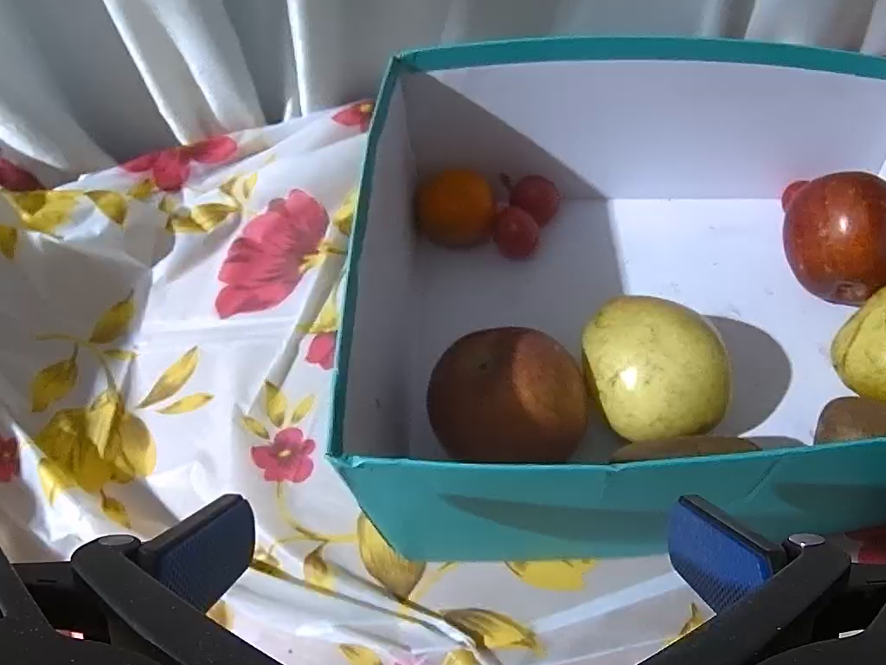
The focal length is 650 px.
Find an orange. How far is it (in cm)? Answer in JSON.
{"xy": [454, 208], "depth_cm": 33.2}
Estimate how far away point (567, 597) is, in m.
0.25
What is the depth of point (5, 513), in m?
0.27
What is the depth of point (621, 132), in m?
0.32
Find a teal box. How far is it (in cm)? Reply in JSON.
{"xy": [670, 145], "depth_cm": 32.4}
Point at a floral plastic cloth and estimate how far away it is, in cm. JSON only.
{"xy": [12, 360], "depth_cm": 30.4}
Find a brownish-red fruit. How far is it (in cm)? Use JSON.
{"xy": [507, 391], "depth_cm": 23.9}
